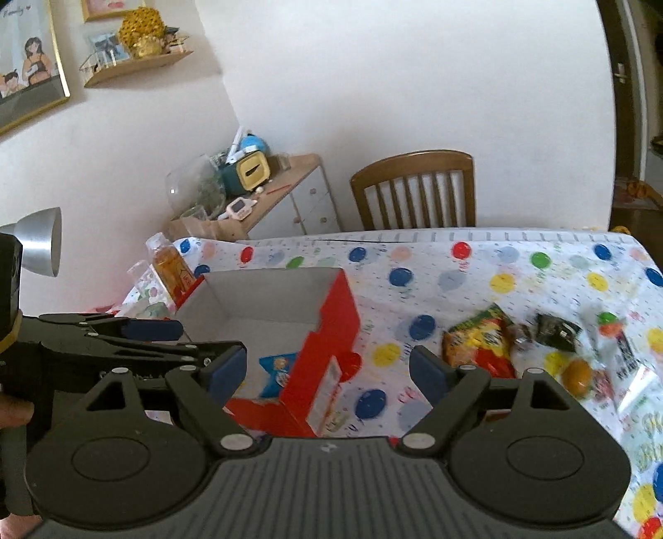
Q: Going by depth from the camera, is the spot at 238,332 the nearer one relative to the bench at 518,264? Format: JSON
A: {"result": false}
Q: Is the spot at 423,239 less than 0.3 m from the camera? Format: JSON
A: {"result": false}
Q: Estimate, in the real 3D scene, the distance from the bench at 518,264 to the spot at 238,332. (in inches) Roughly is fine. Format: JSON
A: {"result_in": 20}
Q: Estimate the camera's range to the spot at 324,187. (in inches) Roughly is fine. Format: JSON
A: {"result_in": 51}
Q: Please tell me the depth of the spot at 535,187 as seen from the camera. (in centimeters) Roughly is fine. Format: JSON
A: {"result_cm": 100}
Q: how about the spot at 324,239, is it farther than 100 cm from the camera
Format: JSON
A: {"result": false}
